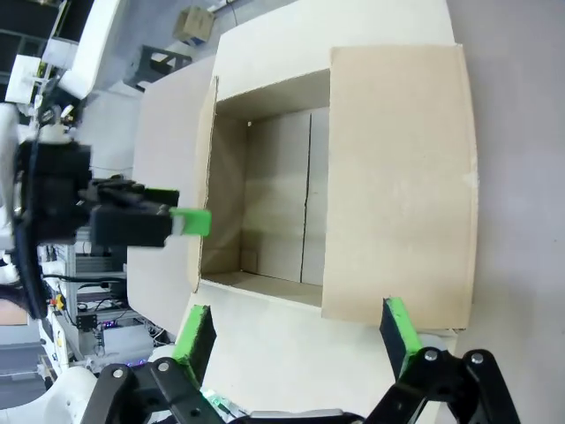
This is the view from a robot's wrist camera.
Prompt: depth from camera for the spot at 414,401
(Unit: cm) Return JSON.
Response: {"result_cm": 7.3}

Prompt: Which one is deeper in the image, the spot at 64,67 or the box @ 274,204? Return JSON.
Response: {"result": "spot at 64,67"}

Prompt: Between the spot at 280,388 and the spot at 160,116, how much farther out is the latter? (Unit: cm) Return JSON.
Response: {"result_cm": 40.0}

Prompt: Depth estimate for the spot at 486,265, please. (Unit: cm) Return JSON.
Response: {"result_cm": 29.6}

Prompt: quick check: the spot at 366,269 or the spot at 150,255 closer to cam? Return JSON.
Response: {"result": "spot at 366,269"}

